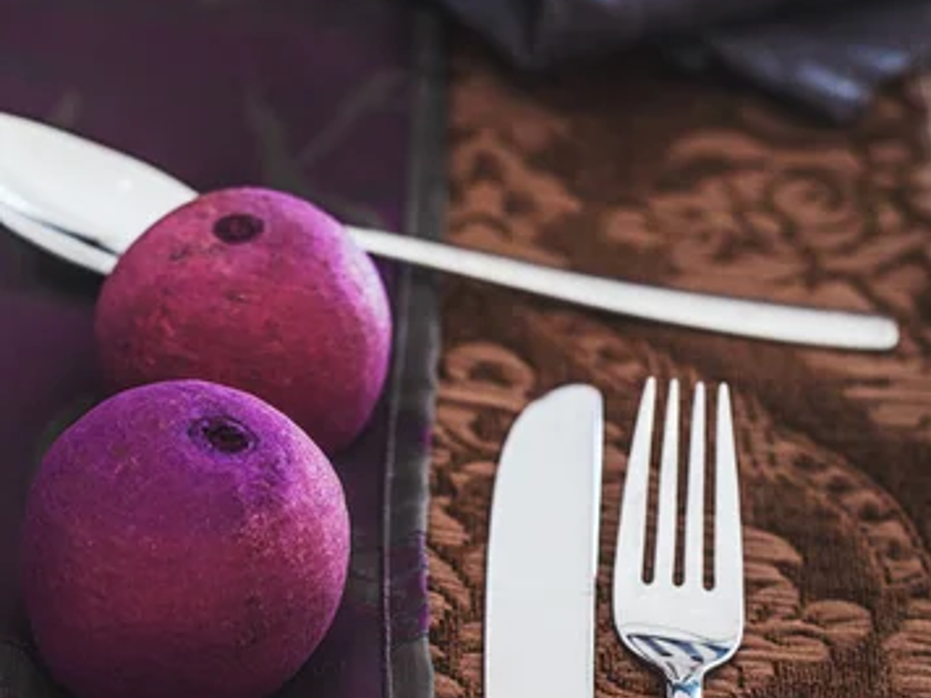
closest to cam between the fork tine at column 728, row 500 and the purple fruit at column 181, row 552?
purple fruit
